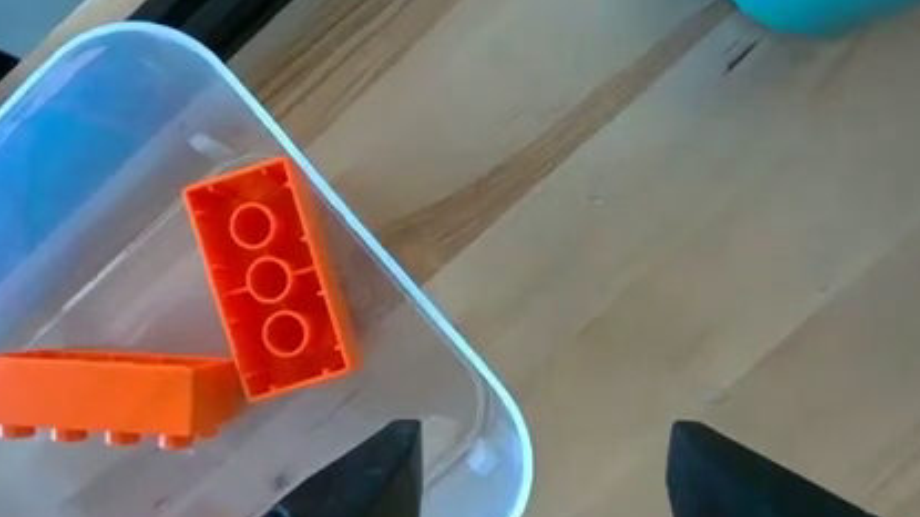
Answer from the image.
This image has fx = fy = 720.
Q1. After rotating this photo by 180 degrees, is the orange rectangular plastic brick near (278, 296) to the left or right of the orange block near (60, 391)?
A1. Left

Q2. Were the wrist camera rolled upside down about its lens axis, would the orange block near (60, 391) show up to the left or right of the orange rectangular plastic brick near (278, 296)?
A2. Right

